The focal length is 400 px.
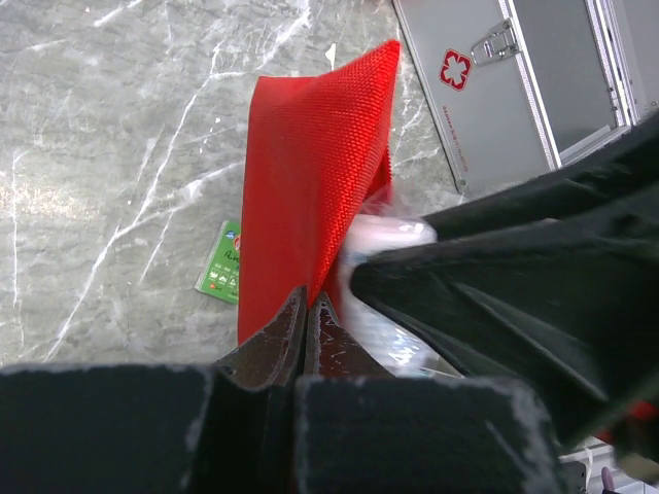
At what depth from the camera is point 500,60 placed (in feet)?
1.178

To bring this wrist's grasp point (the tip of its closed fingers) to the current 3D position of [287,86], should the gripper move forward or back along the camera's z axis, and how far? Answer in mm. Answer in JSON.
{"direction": "forward", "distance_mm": 45}

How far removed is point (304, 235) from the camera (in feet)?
0.494

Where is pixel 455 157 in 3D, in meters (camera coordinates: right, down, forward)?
(0.141, -0.102, 0.446)

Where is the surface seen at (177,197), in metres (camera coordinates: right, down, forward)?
(-0.114, -0.040, 0.306)

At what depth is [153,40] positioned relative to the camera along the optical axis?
30.1cm

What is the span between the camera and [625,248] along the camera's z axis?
0.289 ft

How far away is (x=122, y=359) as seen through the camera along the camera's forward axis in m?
0.282

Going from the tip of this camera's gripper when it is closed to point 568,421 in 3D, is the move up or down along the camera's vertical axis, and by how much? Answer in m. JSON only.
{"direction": "down", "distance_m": 0.030}

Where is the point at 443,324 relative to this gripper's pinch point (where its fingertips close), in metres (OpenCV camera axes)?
(0.042, 0.006, -0.023)

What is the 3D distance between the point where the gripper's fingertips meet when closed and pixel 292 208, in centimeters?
3.8

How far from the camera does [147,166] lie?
296mm

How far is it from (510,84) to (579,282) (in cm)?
32.3

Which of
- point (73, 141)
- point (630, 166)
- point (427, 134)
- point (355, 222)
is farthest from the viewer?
point (427, 134)

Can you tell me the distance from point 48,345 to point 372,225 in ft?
0.795

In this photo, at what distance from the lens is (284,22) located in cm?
35.9

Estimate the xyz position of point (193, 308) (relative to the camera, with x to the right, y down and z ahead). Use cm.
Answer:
(-10.3, 4.5, 30.8)

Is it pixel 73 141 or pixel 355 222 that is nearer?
pixel 355 222

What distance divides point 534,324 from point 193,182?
26.8 cm

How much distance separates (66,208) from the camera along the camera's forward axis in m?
0.268

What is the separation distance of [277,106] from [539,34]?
43.3 centimetres

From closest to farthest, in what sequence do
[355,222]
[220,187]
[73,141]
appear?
1. [355,222]
2. [73,141]
3. [220,187]

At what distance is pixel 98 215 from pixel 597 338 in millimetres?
292

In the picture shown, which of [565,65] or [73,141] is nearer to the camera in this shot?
[73,141]

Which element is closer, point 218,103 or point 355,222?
point 355,222

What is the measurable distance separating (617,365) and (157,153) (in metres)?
0.300

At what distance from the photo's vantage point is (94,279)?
0.275 m
